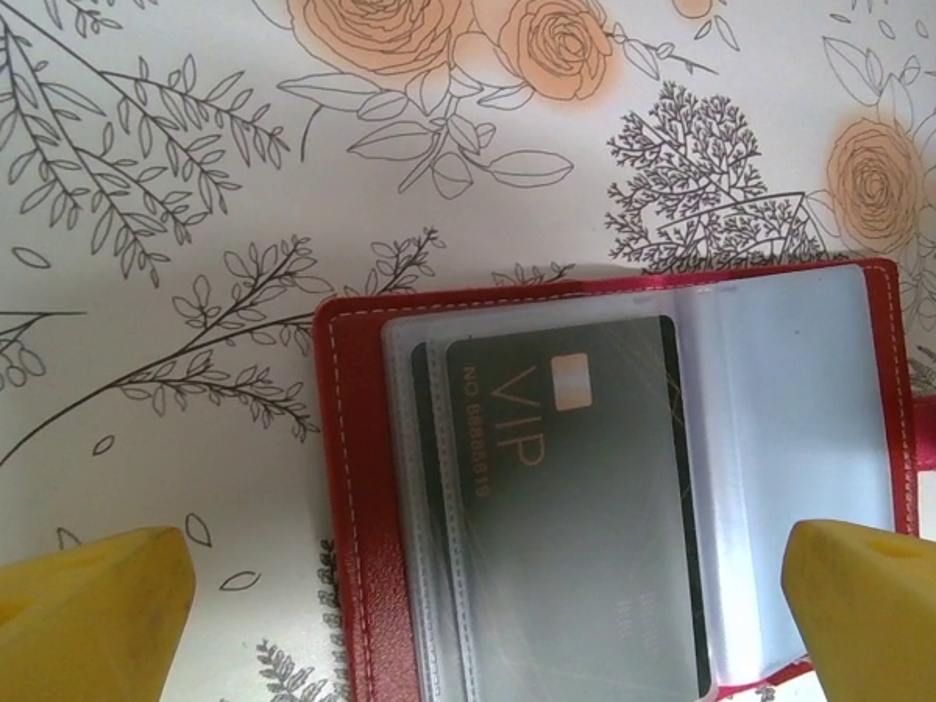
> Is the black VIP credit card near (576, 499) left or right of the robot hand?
Right.
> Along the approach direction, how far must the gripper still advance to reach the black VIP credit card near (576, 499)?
About 27 mm.
